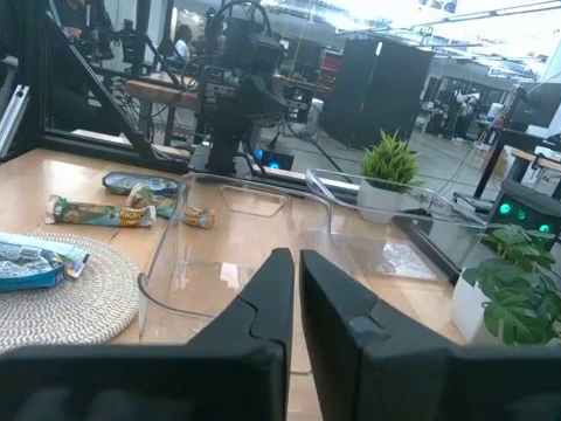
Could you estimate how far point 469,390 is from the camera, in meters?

0.037 meters.

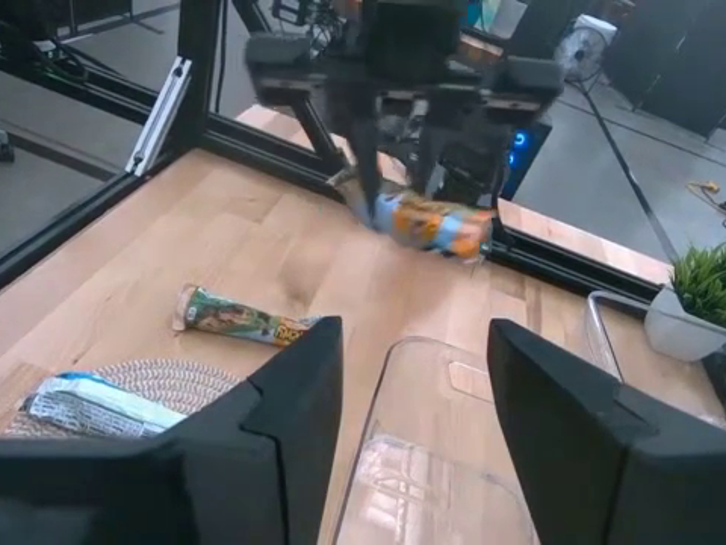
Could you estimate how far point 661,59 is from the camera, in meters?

4.395 meters.

